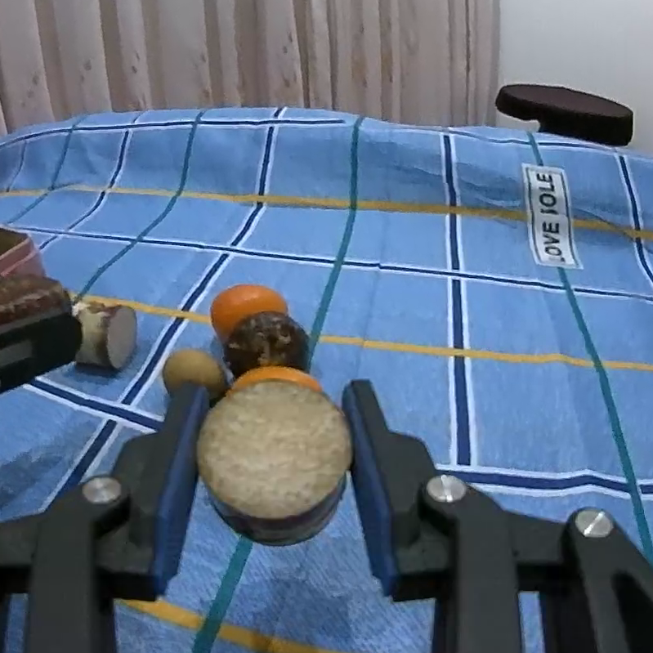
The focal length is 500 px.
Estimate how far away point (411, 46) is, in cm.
190.2
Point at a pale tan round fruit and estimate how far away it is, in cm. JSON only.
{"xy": [186, 365], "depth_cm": 22.0}
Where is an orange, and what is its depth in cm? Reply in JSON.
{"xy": [245, 298], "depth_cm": 24.8}
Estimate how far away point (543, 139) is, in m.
0.367
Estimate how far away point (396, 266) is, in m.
0.317
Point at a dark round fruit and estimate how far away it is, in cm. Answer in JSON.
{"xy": [268, 339], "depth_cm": 21.6}
